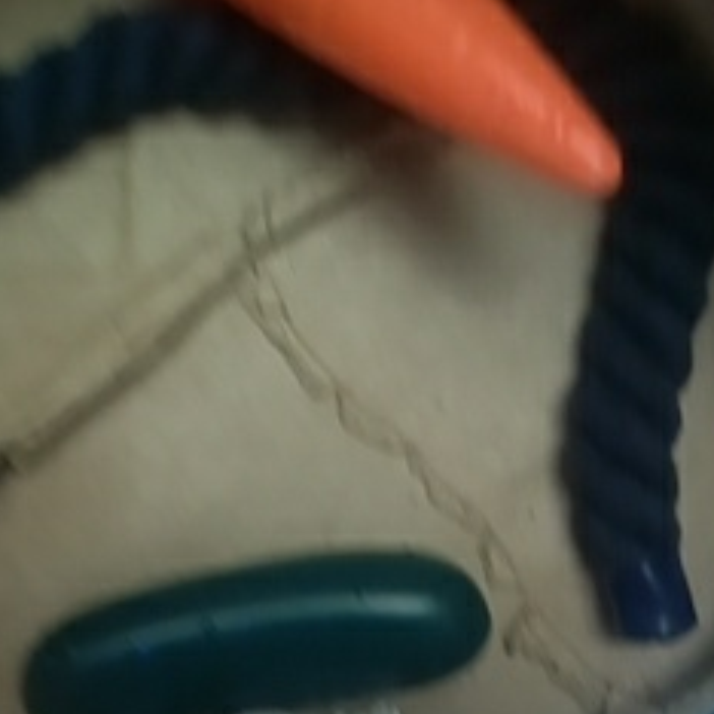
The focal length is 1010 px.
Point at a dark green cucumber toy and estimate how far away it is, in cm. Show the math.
Pixel: (337, 627)
Edges: (24, 684), (484, 600)
Span in the image = √((484 − 24)² + (684 − 600)²) = 468 px
Real span ≈ 7.5 cm
Distance from the camera = focal length × real span / span in the image = 1010 × 7.5 / 468 = 16.2 cm
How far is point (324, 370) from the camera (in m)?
0.179
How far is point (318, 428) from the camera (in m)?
0.179
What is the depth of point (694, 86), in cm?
15.6
